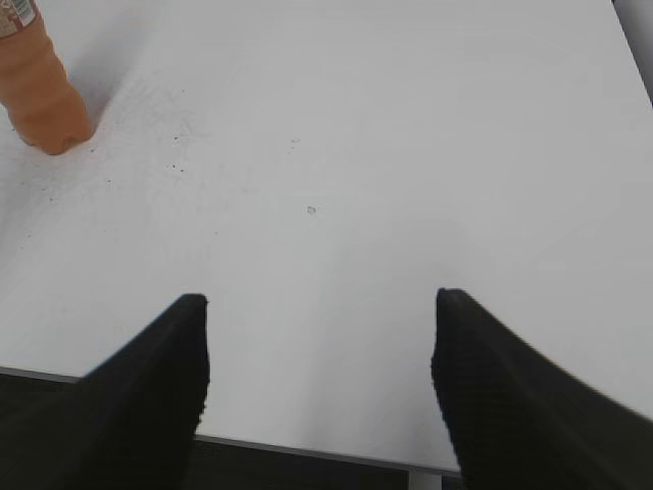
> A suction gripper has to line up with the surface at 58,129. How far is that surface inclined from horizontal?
88 deg
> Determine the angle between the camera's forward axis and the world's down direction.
34 deg
